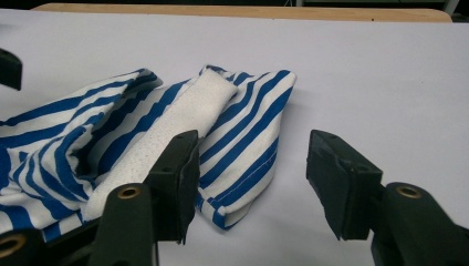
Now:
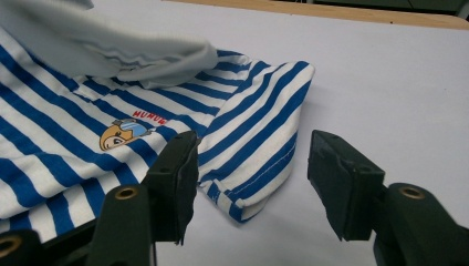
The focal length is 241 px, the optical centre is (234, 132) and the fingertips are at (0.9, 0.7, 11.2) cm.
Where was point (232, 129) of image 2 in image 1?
[219, 137]
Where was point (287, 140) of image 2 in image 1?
[268, 145]
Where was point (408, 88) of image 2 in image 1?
[388, 83]
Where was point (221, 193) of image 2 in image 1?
[205, 201]
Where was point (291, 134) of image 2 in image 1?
[273, 139]
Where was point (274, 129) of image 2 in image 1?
[256, 134]
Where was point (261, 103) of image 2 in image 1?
[247, 111]
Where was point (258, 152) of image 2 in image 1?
[240, 158]
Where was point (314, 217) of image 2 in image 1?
[303, 219]
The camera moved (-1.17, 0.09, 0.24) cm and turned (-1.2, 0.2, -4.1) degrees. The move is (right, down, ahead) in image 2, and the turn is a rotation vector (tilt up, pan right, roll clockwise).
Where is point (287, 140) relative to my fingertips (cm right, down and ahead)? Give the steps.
Same point in image 1: (268, 145)
Lens distortion: small
Without the rotation = (268, 145) rotated by (1.2, -0.2, 4.1) degrees = (266, 142)
Shift in x = 266 - 287 = -21 px
Pixels from centre = 266 - 234 = 32 px
Depth = (focal length * move right - pixels from centre * move ahead) / shift = (241 * (-1.17) - 32 * 0.24) / (-21) = (-281.97 - 7.68) / (-21) = -289.65 / (-21) = 13.8 cm
Right of the camera = (x - centre x) * depth / focal length = (287 - 234) * 13.8 / 241 = 3.0 cm
Down from the camera = (y - centre y) * depth / focal length = (140 - 132) * 13.8 / 241 = 0.5 cm
From the fingertips = (right, down, depth) - fingertips = (3.0, 0.5, 13.8) - (0.9, 0.7, 11.2) = (2.1, -0.2, 2.6) cm
If I closed now, would that point be between the fingertips? no
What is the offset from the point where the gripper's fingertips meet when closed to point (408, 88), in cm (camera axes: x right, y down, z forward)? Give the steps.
Same point in image 1: (388, 83)
Lens distortion: small
Without the rotation = (388, 83) rotated by (1.2, -0.2, 4.1) degrees = (391, 89)
Shift in x = 391 - 408 = -17 px
Pixels from centre = 391 - 234 = 157 px
Depth = (focal length * move right - pixels from centre * move ahead) / shift = (241 * (-1.17) - 157 * 0.24) / (-17) = (-281.97 - 37.68) / (-17) = -319.65 / (-17) = 18.8 cm
Right of the camera: about 13.8 cm
Down from the camera: about -3.5 cm
From the fingertips = (right, down, depth) - fingertips = (13.8, -3.5, 18.8) - (0.9, 0.7, 11.2) = (12.9, -4.2, 7.6) cm
If I closed now, would that point be between the fingertips? no
